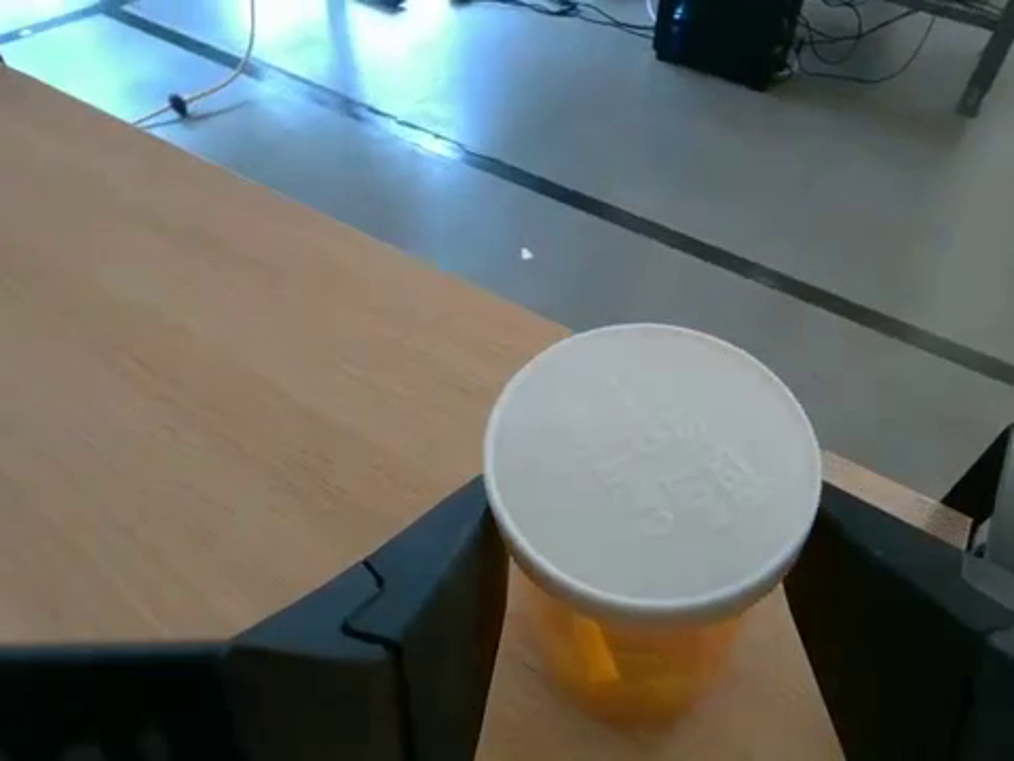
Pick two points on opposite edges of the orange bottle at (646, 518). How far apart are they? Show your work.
Physical span ≈ 4.2 cm
Edge pixels: (491, 416), (764, 596)
Span in pixels = √((764 − 491)² + (596 − 416)²) = 327 px
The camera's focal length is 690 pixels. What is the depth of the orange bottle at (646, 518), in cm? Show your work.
Distance from the camera = focal length × physical span / span in pixels = 690 × 4.2 / 327 = 8.9 cm
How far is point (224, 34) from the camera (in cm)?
221.6
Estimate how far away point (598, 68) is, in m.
2.227
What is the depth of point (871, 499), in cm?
16.1
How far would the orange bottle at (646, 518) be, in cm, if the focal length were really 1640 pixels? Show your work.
Distance from the camera = focal length × physical span / span in pixels = 1640 × 4.2 / 327 = 21.1 cm
